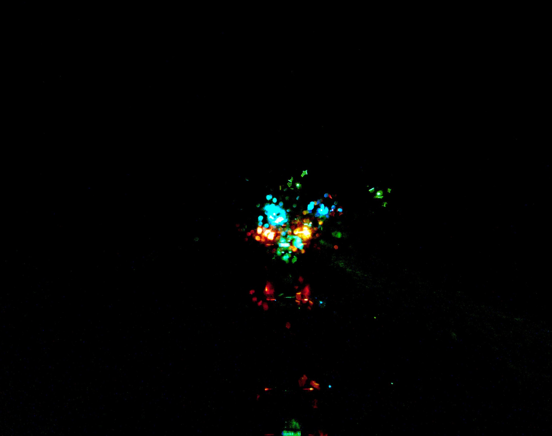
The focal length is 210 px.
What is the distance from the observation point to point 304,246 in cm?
736

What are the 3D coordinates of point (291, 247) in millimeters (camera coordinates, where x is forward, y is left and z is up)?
(7315, -427, -1089)

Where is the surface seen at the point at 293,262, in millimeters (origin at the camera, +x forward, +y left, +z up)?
(7249, -481, -1588)

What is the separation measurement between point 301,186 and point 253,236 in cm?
3094

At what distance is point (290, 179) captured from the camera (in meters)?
49.6

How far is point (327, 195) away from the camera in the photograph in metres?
25.2

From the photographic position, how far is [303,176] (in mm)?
50228

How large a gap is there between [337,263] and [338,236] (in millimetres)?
7182

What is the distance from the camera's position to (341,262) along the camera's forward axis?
6.68 meters

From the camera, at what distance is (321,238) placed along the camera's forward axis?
14847 millimetres

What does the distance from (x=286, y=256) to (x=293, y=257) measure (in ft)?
2.31

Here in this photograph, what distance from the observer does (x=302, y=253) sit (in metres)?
7.32

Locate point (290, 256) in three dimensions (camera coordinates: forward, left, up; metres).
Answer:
(7.29, -0.38, -1.37)

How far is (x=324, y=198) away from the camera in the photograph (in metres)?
25.3

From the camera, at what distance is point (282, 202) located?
48.8 metres

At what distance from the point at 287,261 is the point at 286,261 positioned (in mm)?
60
